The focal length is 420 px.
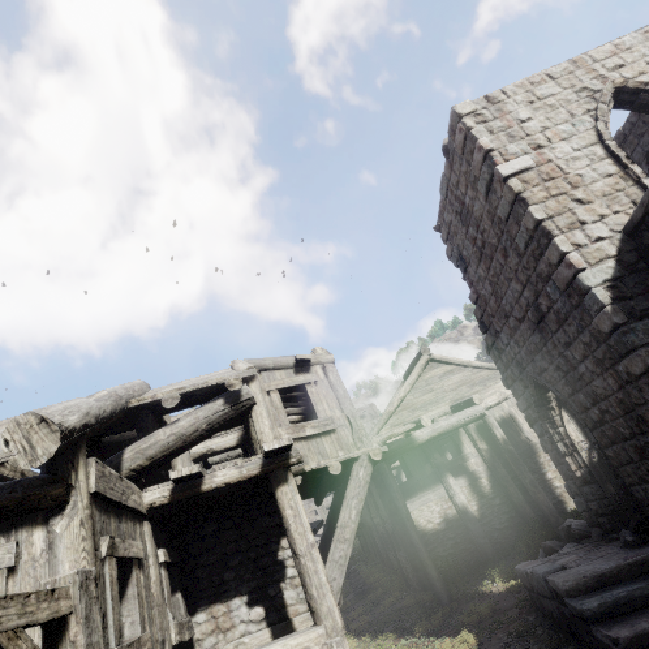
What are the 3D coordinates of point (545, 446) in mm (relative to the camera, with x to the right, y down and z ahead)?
(6238, 3537, 12128)

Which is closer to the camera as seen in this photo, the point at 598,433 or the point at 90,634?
the point at 90,634

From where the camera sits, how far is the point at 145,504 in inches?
250

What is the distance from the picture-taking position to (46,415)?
13.1 feet

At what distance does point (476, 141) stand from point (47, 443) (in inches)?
395

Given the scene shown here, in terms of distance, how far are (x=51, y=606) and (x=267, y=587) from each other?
252 inches

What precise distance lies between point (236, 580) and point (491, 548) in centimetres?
1159

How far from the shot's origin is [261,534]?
27.4 feet

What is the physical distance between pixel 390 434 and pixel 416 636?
22.0 ft

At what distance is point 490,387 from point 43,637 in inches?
756

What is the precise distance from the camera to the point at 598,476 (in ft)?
34.8

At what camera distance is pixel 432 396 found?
62.5 feet

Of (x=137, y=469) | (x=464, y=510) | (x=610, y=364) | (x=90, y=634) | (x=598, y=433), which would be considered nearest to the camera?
(x=90, y=634)

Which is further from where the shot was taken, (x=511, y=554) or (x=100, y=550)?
(x=511, y=554)

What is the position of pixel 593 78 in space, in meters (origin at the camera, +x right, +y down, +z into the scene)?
(5.86, -5.33, 10.13)

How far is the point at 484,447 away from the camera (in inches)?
690

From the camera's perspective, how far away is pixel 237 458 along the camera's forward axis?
51.3 ft

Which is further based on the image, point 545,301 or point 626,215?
point 545,301

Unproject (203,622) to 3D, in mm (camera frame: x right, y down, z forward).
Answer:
(-2308, 5701, 7366)

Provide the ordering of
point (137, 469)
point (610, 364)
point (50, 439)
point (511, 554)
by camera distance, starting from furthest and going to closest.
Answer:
point (511, 554)
point (610, 364)
point (137, 469)
point (50, 439)

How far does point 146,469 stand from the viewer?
6.75m

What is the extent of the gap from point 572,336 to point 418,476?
10112 mm

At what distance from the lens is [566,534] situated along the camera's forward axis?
12421mm
